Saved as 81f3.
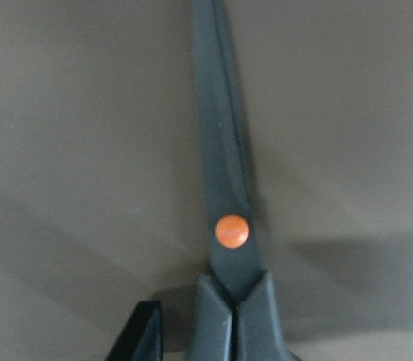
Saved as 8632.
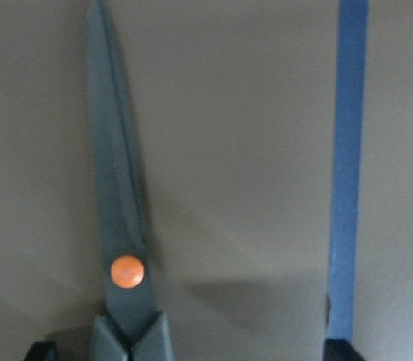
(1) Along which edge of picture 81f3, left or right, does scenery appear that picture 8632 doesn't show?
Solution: left
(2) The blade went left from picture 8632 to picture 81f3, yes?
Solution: no
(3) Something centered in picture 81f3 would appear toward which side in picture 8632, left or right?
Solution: left
